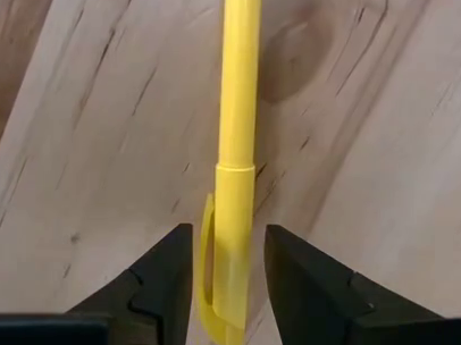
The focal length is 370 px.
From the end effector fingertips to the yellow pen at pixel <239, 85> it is 0.046 m.
